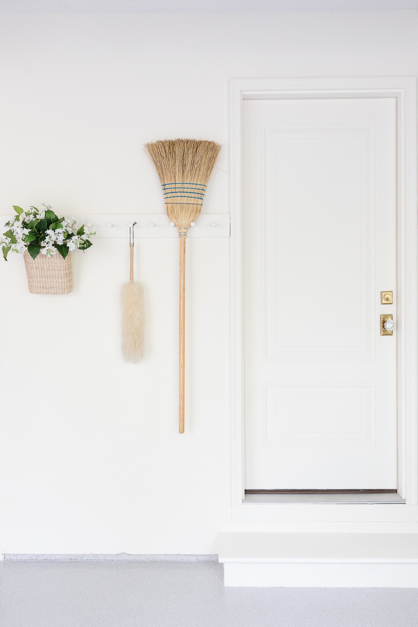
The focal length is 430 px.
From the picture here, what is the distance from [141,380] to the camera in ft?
6.72

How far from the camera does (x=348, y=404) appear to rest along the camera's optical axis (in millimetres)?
2104

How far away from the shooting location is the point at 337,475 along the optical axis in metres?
2.11

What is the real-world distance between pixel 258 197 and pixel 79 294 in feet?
3.20

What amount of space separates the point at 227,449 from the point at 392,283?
1.12 m

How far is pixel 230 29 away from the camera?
195 centimetres

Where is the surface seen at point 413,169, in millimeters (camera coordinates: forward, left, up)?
(1976, -941, 664)

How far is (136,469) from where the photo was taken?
80.8 inches

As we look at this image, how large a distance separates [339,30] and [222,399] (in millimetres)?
1769

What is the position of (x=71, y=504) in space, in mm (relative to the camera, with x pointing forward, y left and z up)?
(2049, 657, -911)

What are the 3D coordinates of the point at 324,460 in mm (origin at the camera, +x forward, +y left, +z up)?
(2104, -563, -718)

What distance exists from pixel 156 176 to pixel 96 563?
1.84 metres

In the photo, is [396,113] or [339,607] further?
[396,113]

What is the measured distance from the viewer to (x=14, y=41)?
1966 mm

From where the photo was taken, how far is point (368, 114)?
80.4 inches

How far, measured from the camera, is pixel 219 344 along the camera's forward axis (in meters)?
2.03

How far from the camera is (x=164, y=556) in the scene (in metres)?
2.05

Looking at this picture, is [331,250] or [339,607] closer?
[339,607]

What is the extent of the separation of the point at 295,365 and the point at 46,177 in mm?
1477

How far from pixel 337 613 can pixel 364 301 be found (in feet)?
4.34
